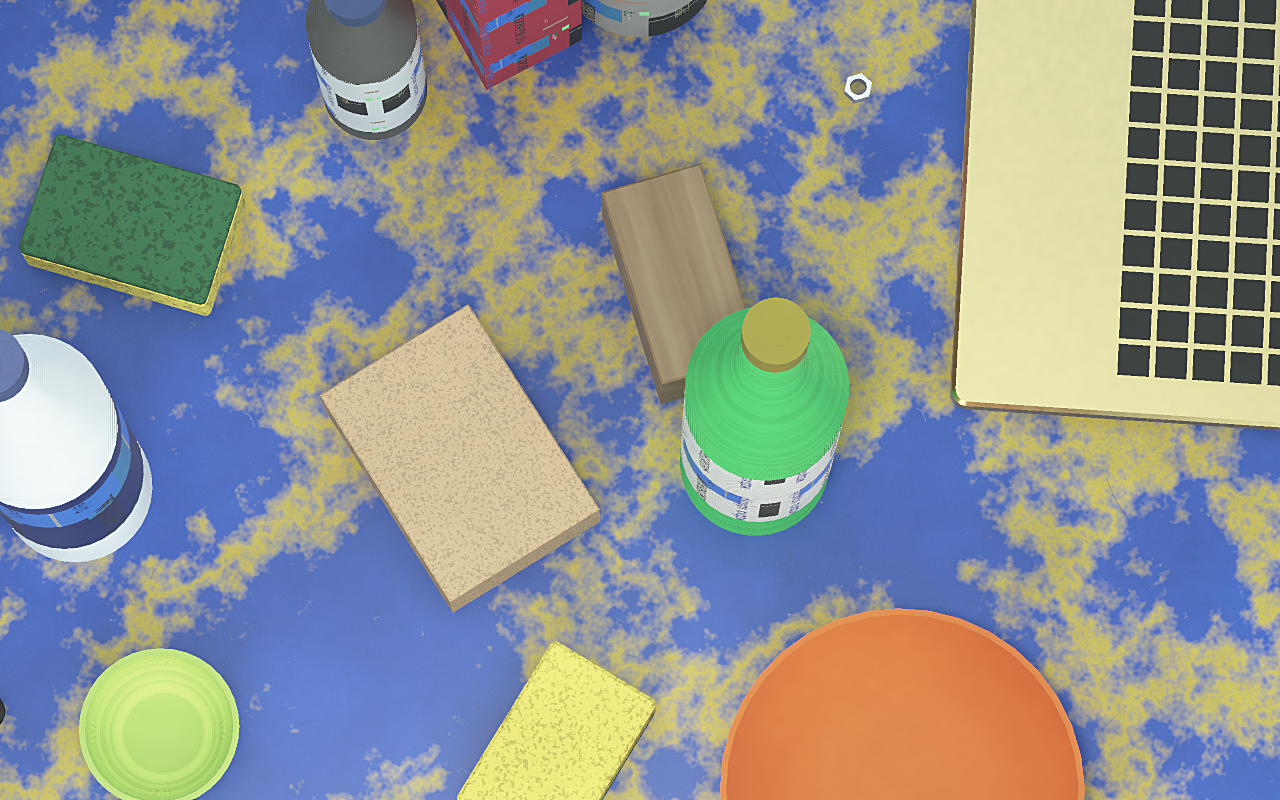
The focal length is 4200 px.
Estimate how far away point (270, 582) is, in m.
2.11
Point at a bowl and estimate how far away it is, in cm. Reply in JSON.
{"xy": [159, 726], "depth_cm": 209.4}
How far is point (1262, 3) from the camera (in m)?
2.16
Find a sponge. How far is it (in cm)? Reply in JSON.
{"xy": [132, 224], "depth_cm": 211.9}
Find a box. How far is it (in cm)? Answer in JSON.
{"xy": [460, 458], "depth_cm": 209.0}
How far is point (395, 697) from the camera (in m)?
2.10
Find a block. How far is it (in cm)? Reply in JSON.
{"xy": [671, 268], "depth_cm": 209.6}
